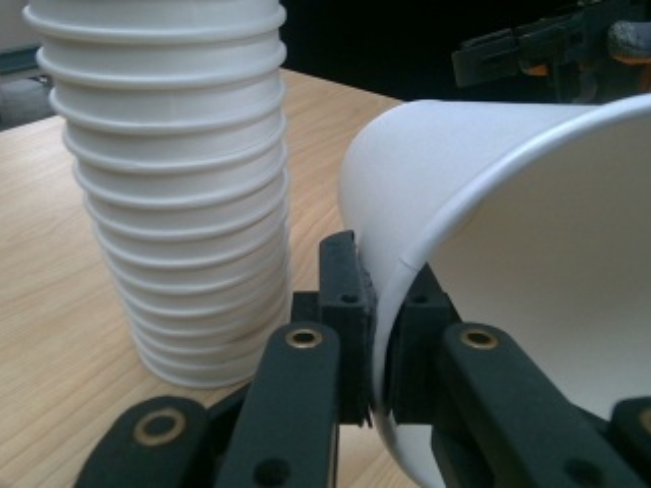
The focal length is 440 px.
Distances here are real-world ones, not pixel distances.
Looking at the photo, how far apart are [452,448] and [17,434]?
21.6 cm

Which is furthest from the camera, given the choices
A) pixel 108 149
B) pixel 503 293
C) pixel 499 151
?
pixel 503 293

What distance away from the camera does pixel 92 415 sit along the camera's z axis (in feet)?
0.691

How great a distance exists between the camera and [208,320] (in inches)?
7.77

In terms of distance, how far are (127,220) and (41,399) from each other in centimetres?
12.0

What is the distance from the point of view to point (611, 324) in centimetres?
14.7

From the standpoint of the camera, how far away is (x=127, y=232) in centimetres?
16.6

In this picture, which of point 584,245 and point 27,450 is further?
point 27,450

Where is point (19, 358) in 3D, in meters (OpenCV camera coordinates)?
(-0.165, 0.062, 0.233)

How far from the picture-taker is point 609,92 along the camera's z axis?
11.04 inches

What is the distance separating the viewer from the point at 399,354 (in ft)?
0.263

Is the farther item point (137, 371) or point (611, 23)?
point (611, 23)

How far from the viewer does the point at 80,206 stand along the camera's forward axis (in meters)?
0.348

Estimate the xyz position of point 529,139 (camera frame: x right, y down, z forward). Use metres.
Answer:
(0.033, -0.017, 0.072)

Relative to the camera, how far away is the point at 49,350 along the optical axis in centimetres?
23.8

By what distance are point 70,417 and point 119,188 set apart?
4.96 inches

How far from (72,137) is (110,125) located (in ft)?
0.084

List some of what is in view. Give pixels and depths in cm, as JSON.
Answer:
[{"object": "thin cup", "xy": [578, 265], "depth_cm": 15.7}]
